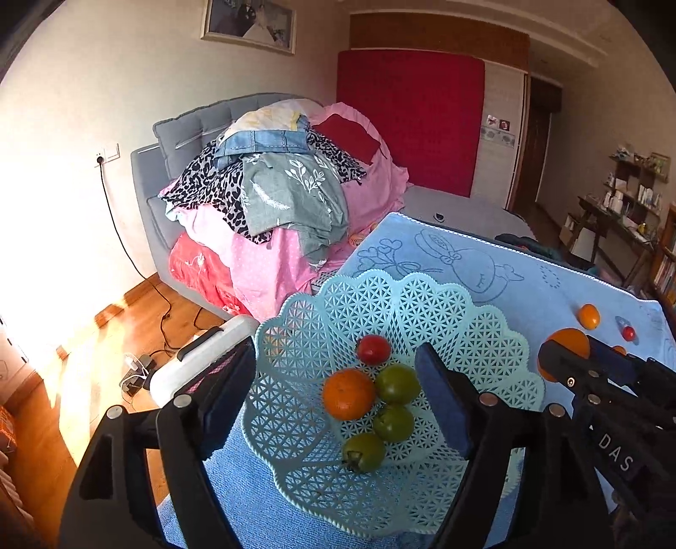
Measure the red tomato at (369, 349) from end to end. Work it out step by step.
True size ≈ 3.1 cm
Edges: (355, 349), (391, 349)
Size in pixels = 391 - 355 = 36 px
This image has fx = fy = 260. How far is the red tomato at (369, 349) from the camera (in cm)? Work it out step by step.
Depth = focal length × true size / size in pixels = 260 × 3.1 / 36 = 22.4 cm
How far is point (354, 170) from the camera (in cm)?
113.8
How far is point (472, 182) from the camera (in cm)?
270.0
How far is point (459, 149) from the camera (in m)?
2.411
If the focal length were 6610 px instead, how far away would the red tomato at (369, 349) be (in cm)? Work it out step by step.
Depth = focal length × true size / size in pixels = 6610 × 3.1 / 36 = 569.2 cm
